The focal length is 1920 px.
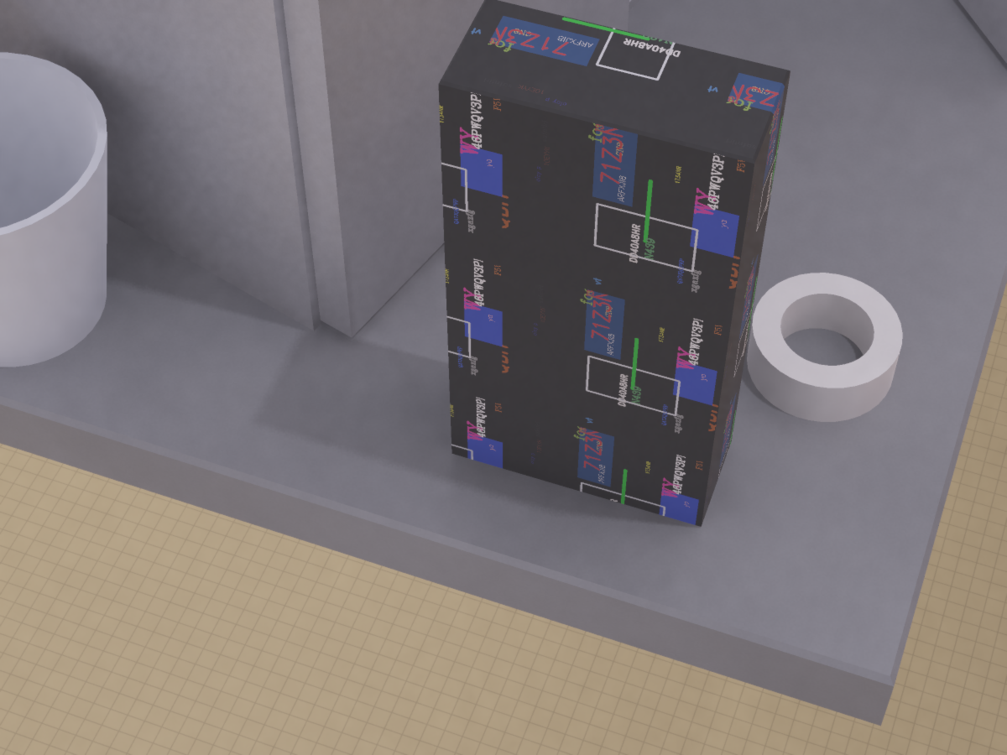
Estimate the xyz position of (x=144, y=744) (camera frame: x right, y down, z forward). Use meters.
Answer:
(-0.289, 0.296, 1.547)

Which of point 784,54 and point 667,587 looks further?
point 784,54

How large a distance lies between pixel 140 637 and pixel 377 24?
3.618 ft

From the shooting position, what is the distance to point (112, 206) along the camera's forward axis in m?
0.711

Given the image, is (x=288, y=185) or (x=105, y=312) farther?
(x=105, y=312)

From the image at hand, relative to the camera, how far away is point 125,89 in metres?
0.647

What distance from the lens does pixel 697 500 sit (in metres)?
0.619

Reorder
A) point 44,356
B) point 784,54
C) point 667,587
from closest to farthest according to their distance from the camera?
point 667,587 → point 44,356 → point 784,54

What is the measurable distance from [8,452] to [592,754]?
596 millimetres

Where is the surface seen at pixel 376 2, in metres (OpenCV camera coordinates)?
(-0.039, -0.114, 0.582)

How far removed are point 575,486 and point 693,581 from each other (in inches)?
2.02

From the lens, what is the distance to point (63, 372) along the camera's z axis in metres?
0.670

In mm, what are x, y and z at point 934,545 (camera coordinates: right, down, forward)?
(374, 146, 1664)

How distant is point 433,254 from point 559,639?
944 millimetres

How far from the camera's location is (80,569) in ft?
5.412

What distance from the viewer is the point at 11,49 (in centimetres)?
67.6

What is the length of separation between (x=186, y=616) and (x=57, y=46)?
102.2 centimetres

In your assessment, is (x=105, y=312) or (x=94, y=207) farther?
(x=105, y=312)

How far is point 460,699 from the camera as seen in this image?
5.159 ft

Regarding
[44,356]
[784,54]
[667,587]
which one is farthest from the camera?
[784,54]

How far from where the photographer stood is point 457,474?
643 mm

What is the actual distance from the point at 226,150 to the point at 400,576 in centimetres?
104.0

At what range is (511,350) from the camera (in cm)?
59.2
